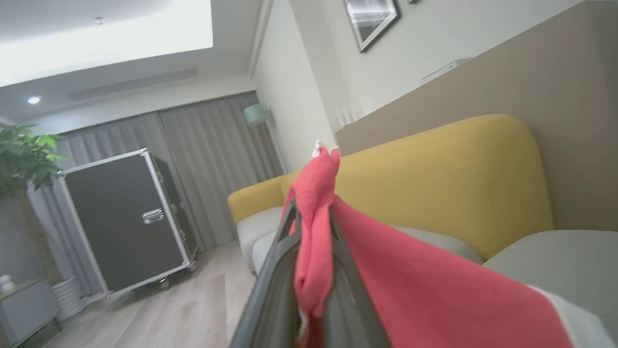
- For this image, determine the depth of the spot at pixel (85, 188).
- approx. 195.8cm
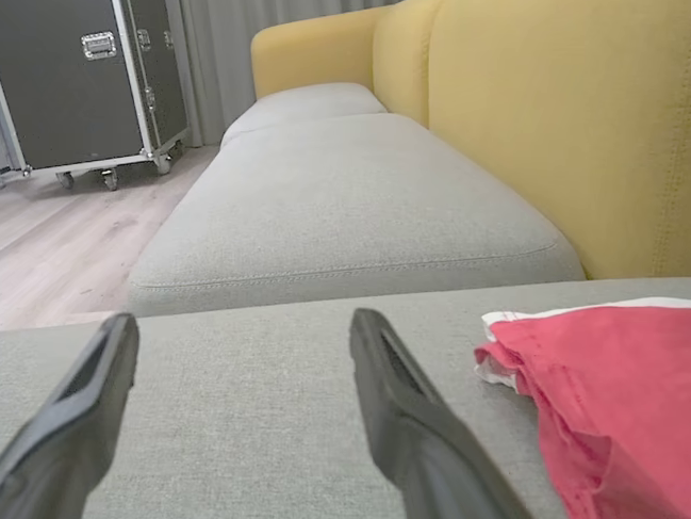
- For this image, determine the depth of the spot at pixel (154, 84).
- approx. 268.1cm
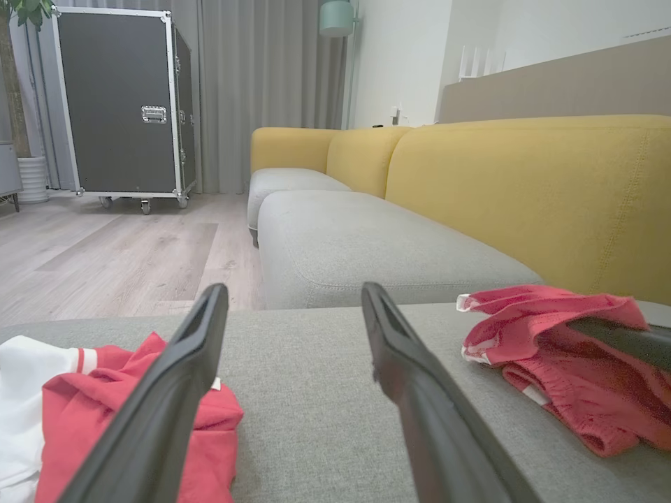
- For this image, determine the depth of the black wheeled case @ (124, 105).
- approx. 210.4cm
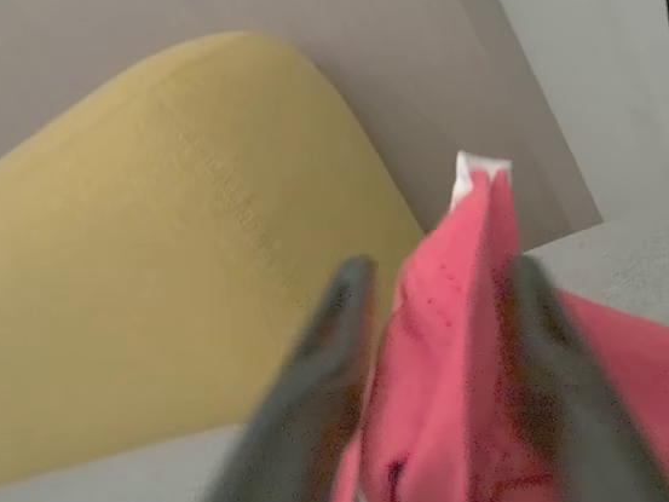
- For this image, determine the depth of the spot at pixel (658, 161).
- approx. 81.8cm
